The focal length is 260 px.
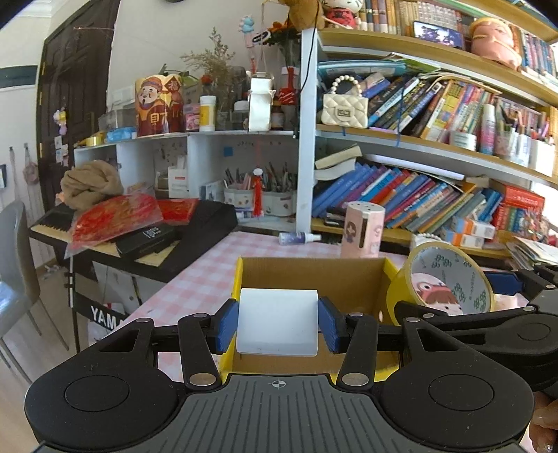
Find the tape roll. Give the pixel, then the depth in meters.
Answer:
[448, 279], 0.198 meters

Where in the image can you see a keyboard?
(48,234)

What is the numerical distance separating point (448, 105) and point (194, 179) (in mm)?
882

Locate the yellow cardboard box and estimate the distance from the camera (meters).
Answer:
[316,275], 0.409 meters

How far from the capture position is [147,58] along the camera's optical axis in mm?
925

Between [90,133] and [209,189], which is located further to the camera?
[90,133]

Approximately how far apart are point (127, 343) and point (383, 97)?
78.0cm

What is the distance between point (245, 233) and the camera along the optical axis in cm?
78.8

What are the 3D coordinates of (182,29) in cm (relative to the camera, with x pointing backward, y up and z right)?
(-82.2, 95.5, -44.4)

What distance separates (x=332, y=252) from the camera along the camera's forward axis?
0.69 metres

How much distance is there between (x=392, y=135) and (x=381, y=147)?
0.14m

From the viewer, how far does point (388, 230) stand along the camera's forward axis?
75.3 cm

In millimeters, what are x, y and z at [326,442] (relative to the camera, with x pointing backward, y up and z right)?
(-40, -40, 9)

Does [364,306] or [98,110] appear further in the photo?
[98,110]

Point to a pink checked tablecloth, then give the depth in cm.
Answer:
[205,275], 55.4 cm

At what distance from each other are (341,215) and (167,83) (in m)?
0.77

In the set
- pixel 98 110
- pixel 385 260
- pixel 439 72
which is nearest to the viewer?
pixel 385 260

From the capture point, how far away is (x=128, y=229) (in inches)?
26.13

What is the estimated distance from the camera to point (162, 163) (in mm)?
1132

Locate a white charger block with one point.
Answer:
[277, 321]

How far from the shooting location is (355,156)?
743 millimetres

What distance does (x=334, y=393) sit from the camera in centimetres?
5.4
